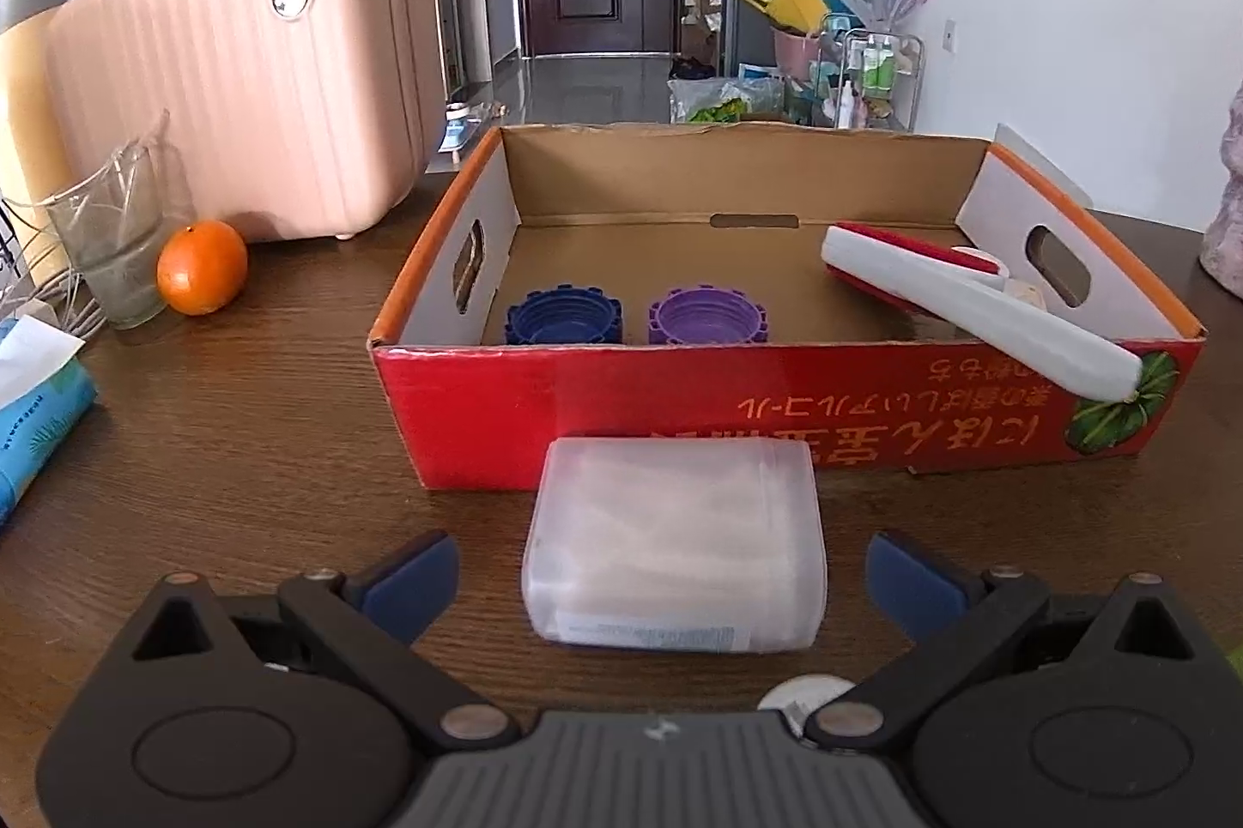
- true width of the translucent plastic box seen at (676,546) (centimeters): 8
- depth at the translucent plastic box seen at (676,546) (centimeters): 17
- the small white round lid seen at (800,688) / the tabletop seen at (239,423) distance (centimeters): 27
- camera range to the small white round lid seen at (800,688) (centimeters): 17
